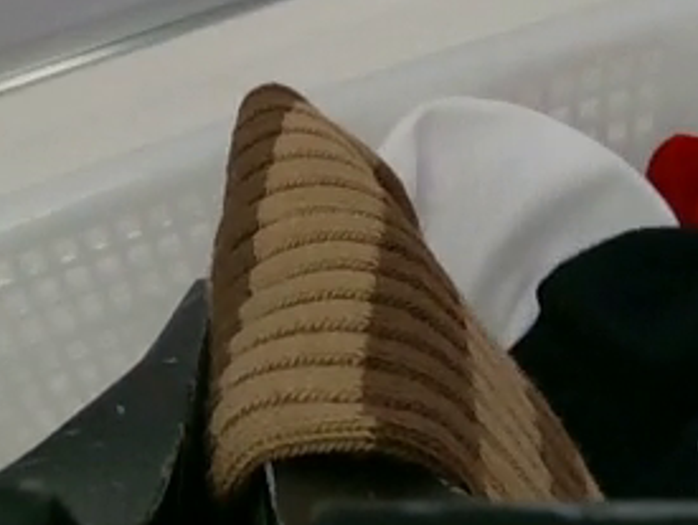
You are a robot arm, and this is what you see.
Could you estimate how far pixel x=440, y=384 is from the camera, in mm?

Depth: 97 millimetres.

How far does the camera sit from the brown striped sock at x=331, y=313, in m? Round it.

Roughly 0.10 metres from the viewpoint.

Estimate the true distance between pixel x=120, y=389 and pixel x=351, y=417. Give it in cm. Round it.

Looks like 3 centimetres.

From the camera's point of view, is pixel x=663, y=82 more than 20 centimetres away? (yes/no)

yes

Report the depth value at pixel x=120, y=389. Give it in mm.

103 millimetres.

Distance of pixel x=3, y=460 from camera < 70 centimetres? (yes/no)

yes

